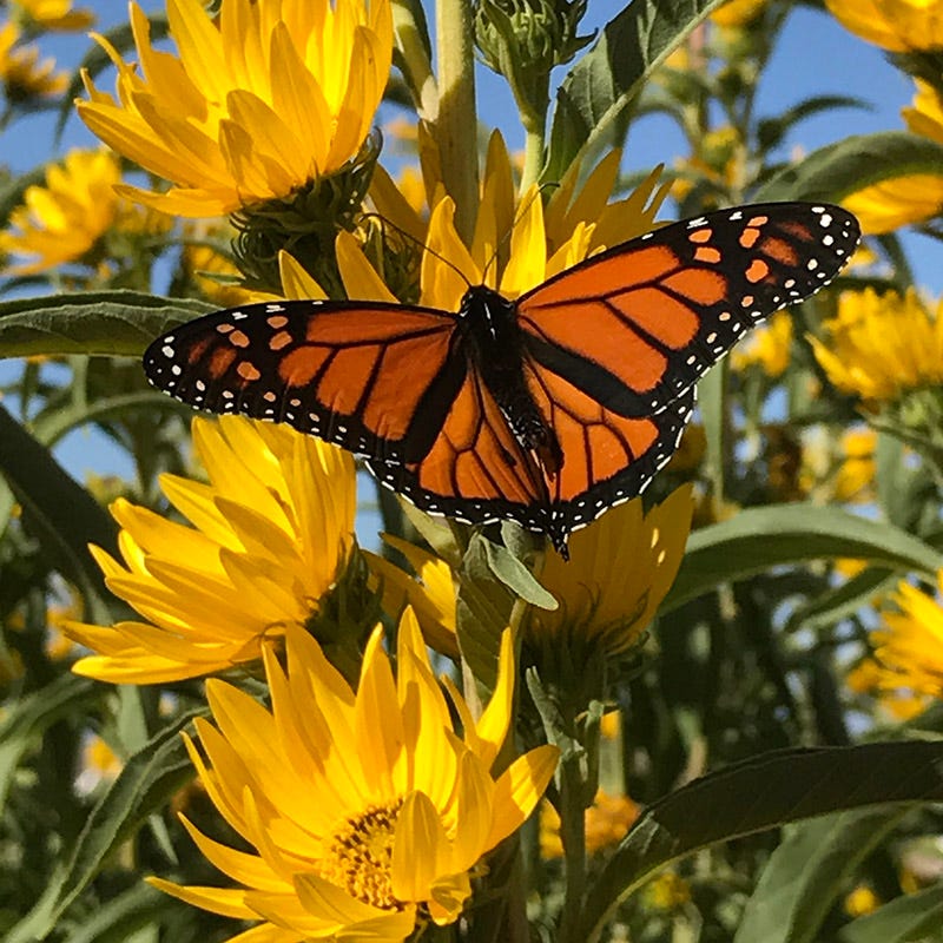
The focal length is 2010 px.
The narrow green leaf seen at [120, 815] has a depth from the camera of 31.0 cm.
